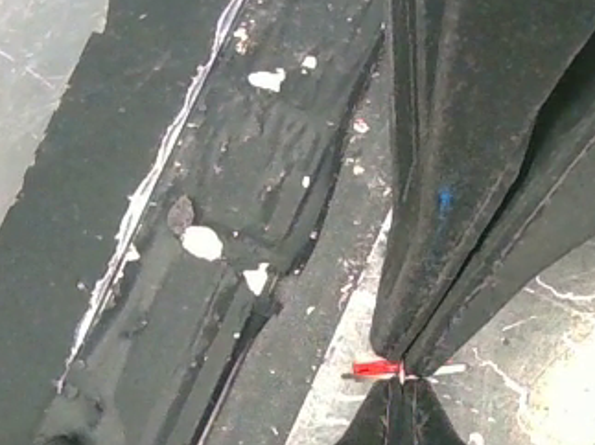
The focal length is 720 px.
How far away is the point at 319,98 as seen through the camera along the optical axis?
325 mm

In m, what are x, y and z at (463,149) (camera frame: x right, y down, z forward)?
(0.023, -0.010, 0.099)

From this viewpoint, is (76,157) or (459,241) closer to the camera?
(459,241)

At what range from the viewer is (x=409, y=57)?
0.14m

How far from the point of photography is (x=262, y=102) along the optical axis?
0.33m

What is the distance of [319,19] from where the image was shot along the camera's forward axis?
33.0cm

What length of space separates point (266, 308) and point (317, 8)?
0.438 feet

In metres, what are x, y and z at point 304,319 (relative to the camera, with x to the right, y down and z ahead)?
(0.004, 0.041, 0.308)

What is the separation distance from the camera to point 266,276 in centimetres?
31.7

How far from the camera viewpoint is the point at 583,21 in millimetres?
78

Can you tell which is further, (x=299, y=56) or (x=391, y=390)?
(x=299, y=56)

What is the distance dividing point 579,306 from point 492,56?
22.2cm

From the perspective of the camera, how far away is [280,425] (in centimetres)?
30.1

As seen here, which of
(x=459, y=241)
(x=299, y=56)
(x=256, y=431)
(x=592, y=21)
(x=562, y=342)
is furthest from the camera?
(x=299, y=56)

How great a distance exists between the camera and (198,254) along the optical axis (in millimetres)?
323

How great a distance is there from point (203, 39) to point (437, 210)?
0.808 ft

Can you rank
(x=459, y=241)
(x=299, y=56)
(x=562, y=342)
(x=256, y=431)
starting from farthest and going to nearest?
(x=299, y=56) > (x=256, y=431) > (x=562, y=342) > (x=459, y=241)

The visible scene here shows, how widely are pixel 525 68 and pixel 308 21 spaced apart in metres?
0.26

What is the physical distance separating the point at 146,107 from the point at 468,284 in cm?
24.4

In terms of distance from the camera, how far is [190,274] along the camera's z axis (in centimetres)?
32.3

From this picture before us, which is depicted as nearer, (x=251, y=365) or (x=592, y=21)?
(x=592, y=21)

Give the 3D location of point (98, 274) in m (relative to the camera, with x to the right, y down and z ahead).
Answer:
(-0.085, 0.024, 0.328)

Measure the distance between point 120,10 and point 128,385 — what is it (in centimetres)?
16.6
